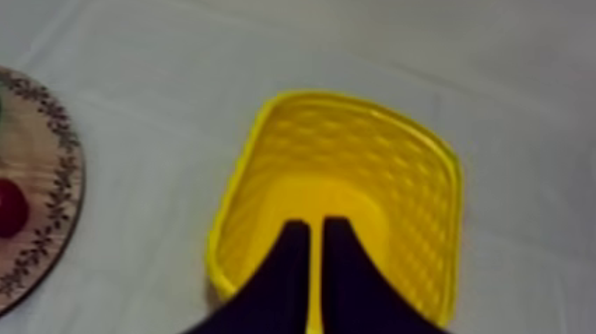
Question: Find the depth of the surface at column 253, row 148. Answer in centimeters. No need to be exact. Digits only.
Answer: 41

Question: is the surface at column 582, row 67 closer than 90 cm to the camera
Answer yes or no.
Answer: yes

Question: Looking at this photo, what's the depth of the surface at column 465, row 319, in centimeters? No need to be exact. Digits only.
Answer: 48

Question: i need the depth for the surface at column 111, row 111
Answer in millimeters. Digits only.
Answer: 532

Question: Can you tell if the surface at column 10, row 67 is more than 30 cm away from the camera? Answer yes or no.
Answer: yes

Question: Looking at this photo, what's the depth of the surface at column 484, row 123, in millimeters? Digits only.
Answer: 630

